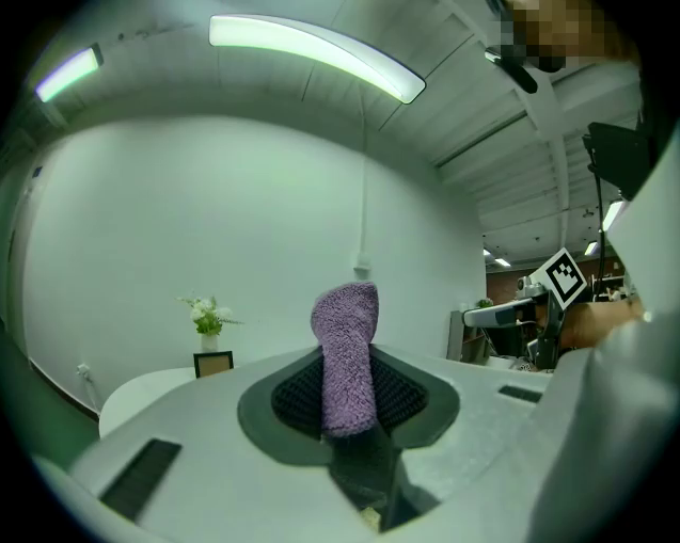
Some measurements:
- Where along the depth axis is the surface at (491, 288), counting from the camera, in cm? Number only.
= 425.1
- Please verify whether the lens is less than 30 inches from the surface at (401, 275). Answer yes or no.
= No
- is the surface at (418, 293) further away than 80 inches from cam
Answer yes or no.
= No
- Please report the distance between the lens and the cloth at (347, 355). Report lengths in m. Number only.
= 0.080
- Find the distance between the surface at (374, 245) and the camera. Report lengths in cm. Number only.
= 98.2
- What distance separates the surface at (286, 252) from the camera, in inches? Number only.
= 30.3
